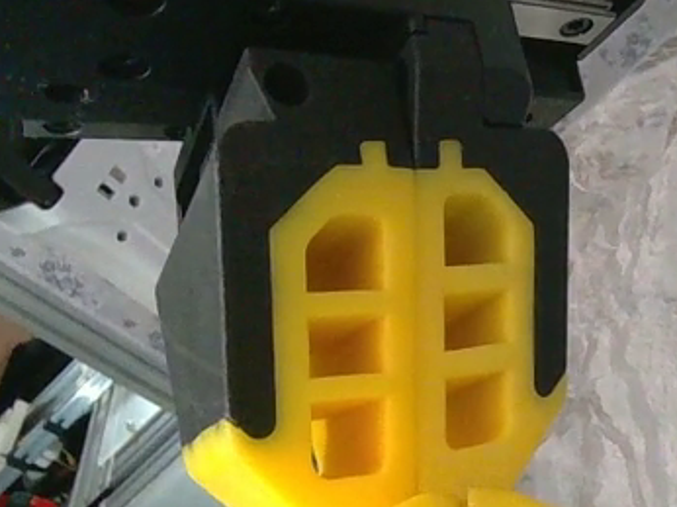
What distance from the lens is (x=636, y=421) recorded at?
0.446 m

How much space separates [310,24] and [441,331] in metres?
0.044

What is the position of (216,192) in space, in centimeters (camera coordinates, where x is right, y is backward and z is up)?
(-1.4, -9.4, 0.7)

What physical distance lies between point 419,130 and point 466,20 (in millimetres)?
19

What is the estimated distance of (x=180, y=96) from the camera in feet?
0.391

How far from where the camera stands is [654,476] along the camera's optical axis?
1.362 feet

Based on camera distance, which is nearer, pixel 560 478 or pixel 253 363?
pixel 253 363

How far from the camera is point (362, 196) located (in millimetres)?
98

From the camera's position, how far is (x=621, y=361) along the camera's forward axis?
484mm

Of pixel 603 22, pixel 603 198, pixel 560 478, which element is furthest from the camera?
pixel 603 198

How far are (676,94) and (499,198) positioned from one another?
0.577 metres

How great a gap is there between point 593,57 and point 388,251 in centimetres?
70.9

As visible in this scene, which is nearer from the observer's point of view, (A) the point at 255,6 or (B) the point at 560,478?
(A) the point at 255,6

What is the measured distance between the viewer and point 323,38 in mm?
106

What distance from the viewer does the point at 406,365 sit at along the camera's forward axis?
0.318 feet

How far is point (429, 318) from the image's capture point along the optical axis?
3.86 inches

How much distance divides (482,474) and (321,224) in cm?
4.1

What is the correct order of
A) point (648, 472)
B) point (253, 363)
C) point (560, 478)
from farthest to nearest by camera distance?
point (560, 478), point (648, 472), point (253, 363)

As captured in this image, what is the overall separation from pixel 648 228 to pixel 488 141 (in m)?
0.480

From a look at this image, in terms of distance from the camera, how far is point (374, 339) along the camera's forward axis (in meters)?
0.096

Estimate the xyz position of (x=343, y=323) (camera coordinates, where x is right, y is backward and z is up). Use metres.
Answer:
(0.001, -0.095, -0.009)

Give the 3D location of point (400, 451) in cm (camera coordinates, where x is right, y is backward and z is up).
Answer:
(0.8, -9.7, -2.5)

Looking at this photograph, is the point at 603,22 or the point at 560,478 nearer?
the point at 603,22
